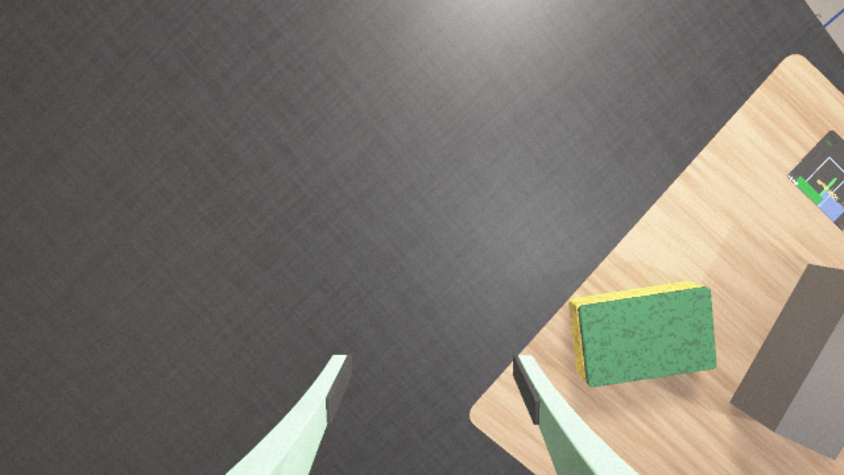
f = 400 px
- Which would be closer to the fingertips, pixel column 654, row 420 or the sponge at column 642, row 333? Reply in plain English.
- The answer is the sponge at column 642, row 333.
- gripper to the card at column 823, row 177: go left or go right? Reply in plain English.
- The answer is right.
- Left or right: which way must the jaws travel to line up with the block at column 802, row 367? Reply in plain English.
- It's right for the block at column 802, row 367.
- sideways + vertical offset from gripper axis to pixel column 48, row 205
Answer in cm. Roughly is fine. Reply in plain English.
- That's 33 cm to the left and 6 cm up.
- Must the jaws be moved left so they line up with pixel column 638, row 416? Yes or no?
- No.
- how far ahead of the gripper tips is the card at column 823, row 177 along its axis
Answer in cm. Roughly is fine. Reply in plain English.
- 20 cm ahead.
- Moving forward 6.5 cm along where it's aimed, does the hand stay short of the block at column 802, row 367? Yes or no?
- Yes.
